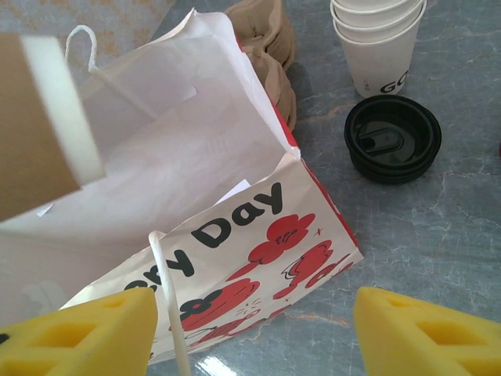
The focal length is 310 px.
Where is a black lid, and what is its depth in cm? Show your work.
Position in the image: (392, 133)
Endpoints: (345, 139), (441, 139)
Size in the image = 441 − 345 = 96 px
Physical size ≈ 9.1 cm
Depth = focal length × physical size ÷ size in the image = 310 × 9.1 ÷ 96 = 29.4 cm
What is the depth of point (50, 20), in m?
0.562
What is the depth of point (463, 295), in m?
0.285
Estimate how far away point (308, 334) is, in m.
0.323
